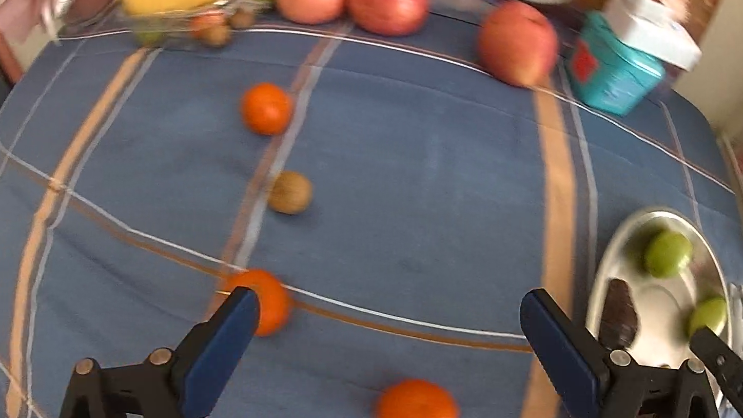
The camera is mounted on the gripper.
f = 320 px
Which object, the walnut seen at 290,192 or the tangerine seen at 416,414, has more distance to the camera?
I think the walnut.
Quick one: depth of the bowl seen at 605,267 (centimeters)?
16.2 centimeters or so.
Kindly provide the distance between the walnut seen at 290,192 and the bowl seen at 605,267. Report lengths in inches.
Best guess: 7.9 inches.
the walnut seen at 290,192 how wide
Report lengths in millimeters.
Something like 25 millimeters.
